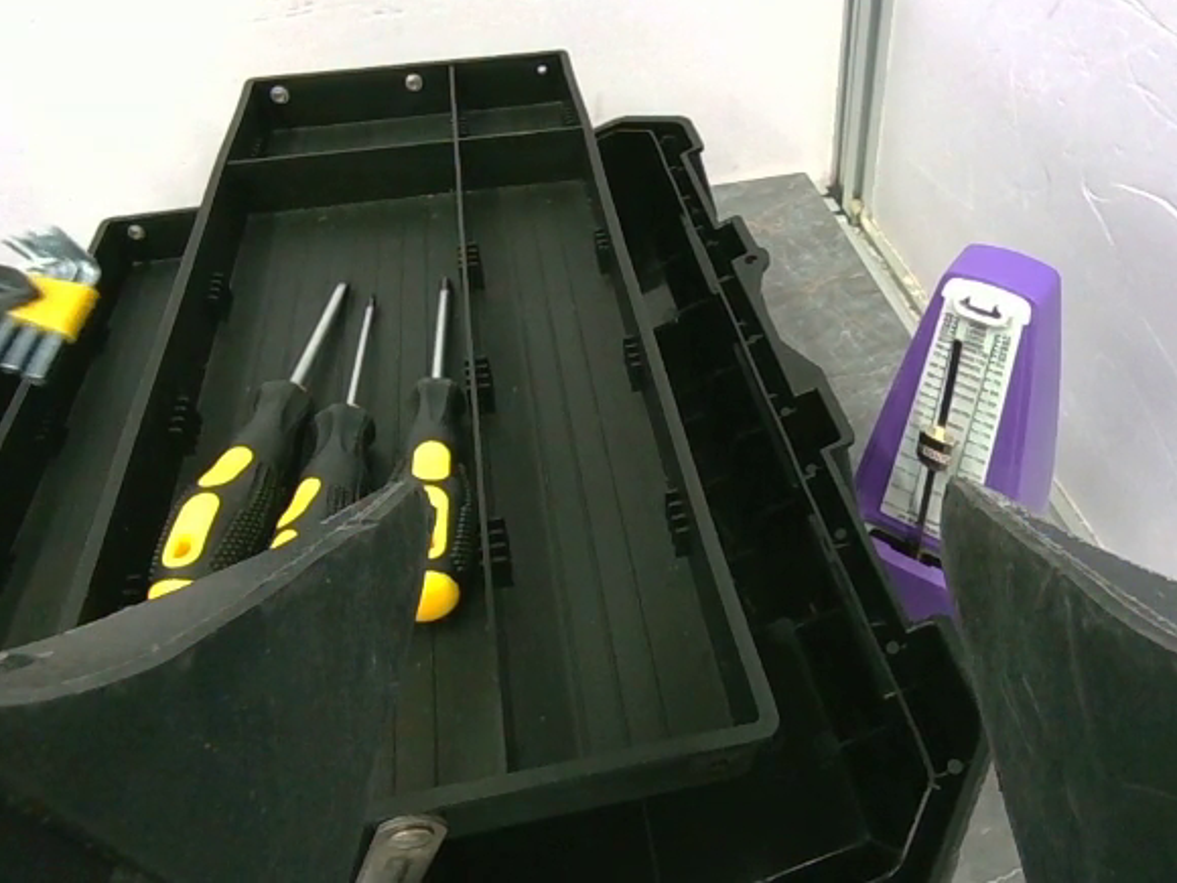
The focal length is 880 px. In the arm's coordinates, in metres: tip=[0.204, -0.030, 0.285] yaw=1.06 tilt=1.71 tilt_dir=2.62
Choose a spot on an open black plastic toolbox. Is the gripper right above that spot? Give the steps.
Open black plastic toolbox: pixel (585, 417)
Where the gripper would land: (704, 737)
Error right in the picture ≈ -0.036 m
Error up in the picture ≈ 0.108 m
Picture right, in the arm's axes = (cos(yaw), sin(yaw)) = (cos(1.06), sin(1.06)) = (0.489, 0.872)
Picture up, in the arm's axes = (-sin(yaw), cos(yaw)) = (-0.872, 0.489)
Move = error right × picture right + error up × picture up = -0.036 × (0.489, 0.872) + 0.108 × (-0.872, 0.489) = (-0.112, 0.021) m
Goal = tip + move = (0.204, -0.030) + (-0.112, 0.021) = (0.092, -0.009) m
Distance to move = √((-0.112)² + 0.021²) = 0.114 m
Lined up (within 0.02 m)? 0.114 ≥ 0.02, so no
